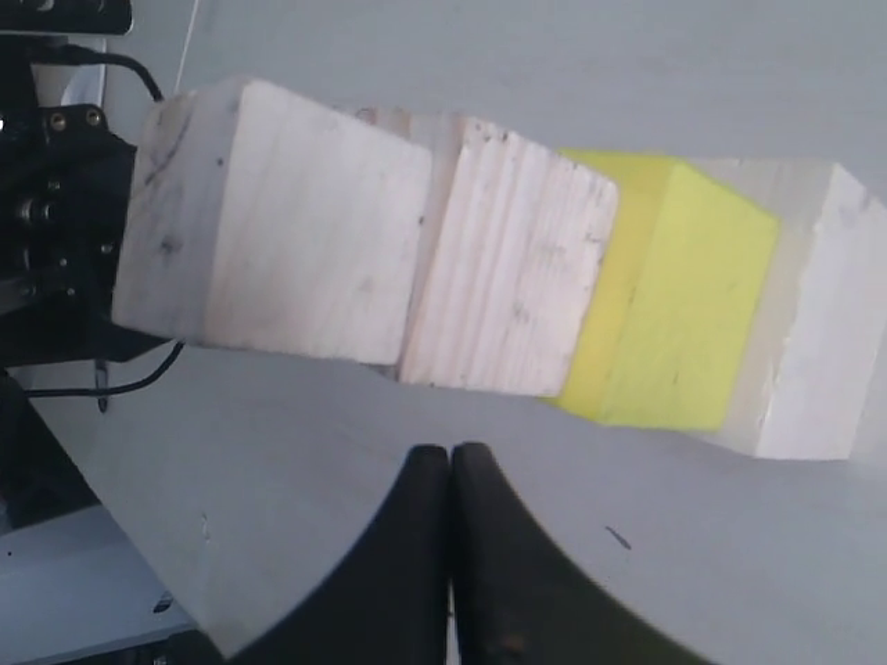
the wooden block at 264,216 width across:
5 centimetres
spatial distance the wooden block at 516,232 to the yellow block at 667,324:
5 centimetres
